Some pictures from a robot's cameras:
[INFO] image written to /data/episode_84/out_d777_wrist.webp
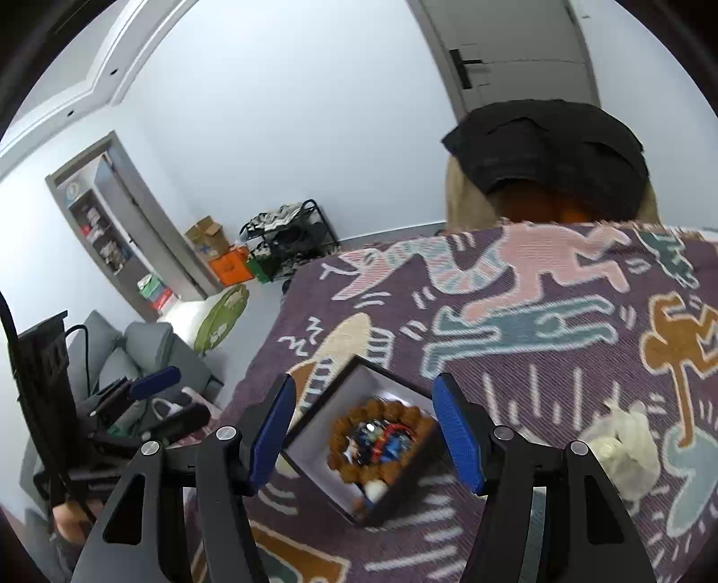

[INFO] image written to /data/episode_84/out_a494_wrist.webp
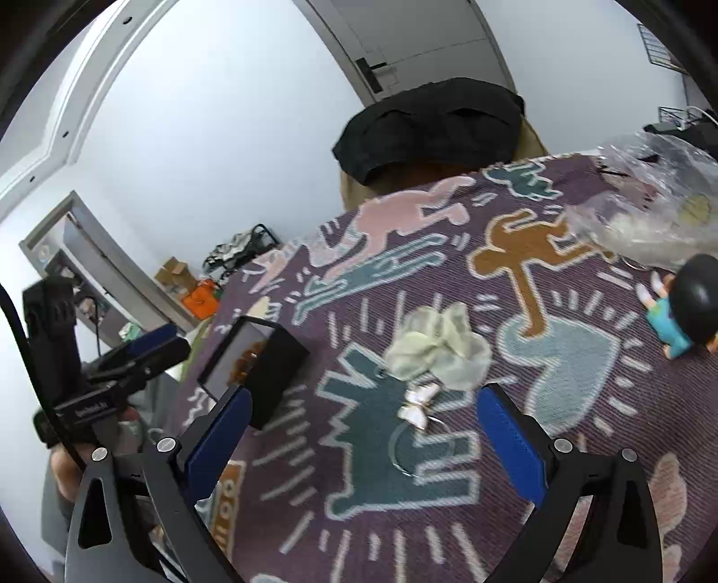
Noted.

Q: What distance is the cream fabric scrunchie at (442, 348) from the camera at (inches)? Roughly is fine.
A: 9 inches
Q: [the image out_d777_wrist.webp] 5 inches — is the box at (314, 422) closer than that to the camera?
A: no
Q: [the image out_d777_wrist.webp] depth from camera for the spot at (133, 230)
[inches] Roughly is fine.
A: 82 inches
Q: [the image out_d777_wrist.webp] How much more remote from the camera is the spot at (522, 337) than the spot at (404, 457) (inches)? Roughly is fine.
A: 2 inches
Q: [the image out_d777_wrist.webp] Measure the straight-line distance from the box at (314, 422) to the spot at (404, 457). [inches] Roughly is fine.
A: 3 inches
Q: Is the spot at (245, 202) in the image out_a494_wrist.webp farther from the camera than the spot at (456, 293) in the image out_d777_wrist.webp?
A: yes
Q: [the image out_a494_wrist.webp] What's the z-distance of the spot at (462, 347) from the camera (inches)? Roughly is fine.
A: 8 inches
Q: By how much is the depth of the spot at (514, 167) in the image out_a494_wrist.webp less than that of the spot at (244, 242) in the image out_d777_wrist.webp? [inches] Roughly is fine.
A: 60 inches
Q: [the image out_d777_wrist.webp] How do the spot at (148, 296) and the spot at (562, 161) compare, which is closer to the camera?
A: the spot at (562, 161)
